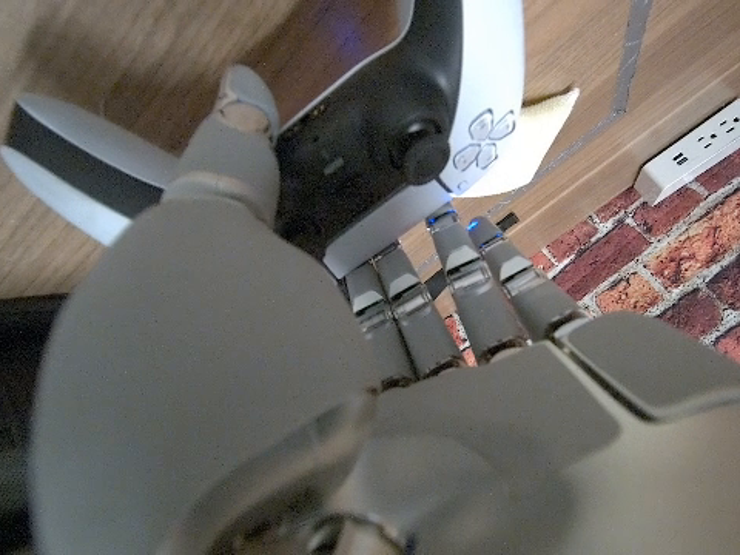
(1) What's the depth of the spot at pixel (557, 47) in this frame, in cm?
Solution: 22.5
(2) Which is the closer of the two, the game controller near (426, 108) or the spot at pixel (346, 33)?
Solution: game controller near (426, 108)
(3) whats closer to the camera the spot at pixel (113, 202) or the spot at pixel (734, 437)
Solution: spot at pixel (734, 437)
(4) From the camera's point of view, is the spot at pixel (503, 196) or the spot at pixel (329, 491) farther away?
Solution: spot at pixel (503, 196)
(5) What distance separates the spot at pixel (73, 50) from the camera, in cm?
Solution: 12.9
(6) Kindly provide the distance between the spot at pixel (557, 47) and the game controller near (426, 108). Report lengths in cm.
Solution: 19.7
